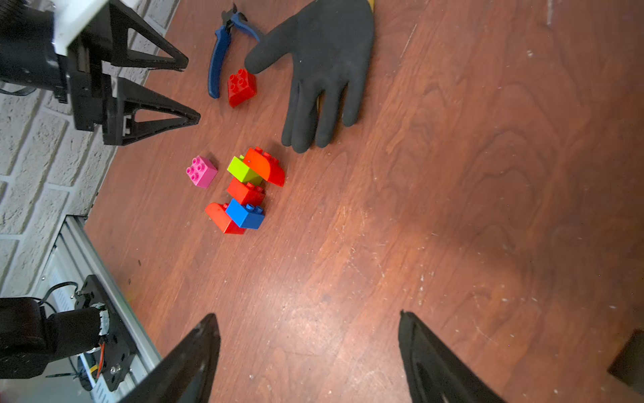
how much further does the gripper need to advance to be level with the curved red brick at pixel <266, 165>
(in inches) Approx. 7.2 inches
how much further does the gripper need to advance to be level with the blue brick at pixel <245, 215>
(in inches) Approx. 6.3 inches
how much further does the gripper need to advance to be level with the lime green brick at pixel <244, 171>
(in inches) Approx. 7.5 inches
to point at the curved red brick at pixel <266, 165> how must the gripper move in left right and up down
(in inches) Left 2.1 inches and up 0.1 inches
Left or right of the gripper: the lime green brick at pixel <244, 171>? Left
